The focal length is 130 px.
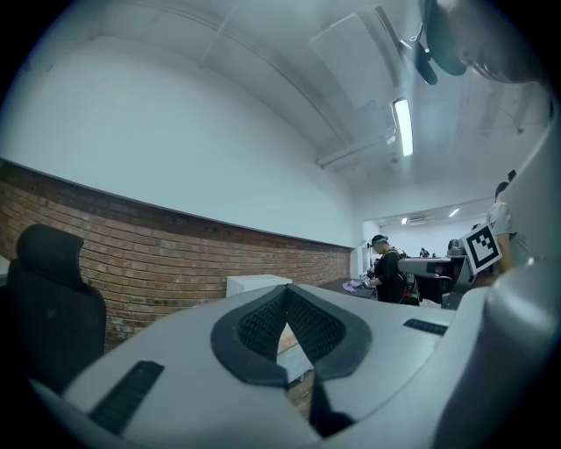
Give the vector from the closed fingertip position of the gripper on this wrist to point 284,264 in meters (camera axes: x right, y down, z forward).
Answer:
(0.019, 0.461, 1.455)

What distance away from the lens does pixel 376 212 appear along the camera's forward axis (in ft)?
10.193

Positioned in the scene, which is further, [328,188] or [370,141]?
[328,188]

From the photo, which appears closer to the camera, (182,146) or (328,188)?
(182,146)

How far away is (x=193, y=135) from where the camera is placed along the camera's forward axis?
0.850 metres

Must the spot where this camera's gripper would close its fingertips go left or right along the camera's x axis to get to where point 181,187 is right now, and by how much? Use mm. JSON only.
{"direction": "left", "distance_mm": 712}

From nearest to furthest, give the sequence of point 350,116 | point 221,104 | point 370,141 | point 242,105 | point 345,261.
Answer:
point 221,104, point 242,105, point 370,141, point 350,116, point 345,261

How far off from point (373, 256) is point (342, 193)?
2.794m

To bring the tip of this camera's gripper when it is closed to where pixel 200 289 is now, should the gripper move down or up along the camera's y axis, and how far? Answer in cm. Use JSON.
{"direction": "down", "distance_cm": 47.7}

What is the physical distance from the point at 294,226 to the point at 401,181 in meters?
3.484

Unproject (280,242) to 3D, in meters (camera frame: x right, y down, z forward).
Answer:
(-0.026, 0.243, 1.568)

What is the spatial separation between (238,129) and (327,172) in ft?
6.482

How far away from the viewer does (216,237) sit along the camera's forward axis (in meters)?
1.049

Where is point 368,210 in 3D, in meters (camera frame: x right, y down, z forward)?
(2.370, -0.310, 3.257)

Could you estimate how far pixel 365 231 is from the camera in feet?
11.133

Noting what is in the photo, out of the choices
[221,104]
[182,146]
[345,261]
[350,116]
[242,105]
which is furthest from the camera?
[345,261]

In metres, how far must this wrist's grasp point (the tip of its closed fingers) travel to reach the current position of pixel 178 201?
0.987

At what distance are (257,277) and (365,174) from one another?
378.5 centimetres

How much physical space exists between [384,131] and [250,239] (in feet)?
7.642

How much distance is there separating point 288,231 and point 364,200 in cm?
302.7

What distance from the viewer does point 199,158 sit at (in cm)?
88.8

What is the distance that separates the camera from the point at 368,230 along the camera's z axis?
376.9cm

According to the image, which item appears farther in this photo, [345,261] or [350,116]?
[345,261]

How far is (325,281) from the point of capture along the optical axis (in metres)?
2.217

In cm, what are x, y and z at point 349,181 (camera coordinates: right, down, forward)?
(192.9, -116.0, 348.9)

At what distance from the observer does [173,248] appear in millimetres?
803

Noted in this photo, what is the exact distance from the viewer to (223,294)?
99.9 centimetres
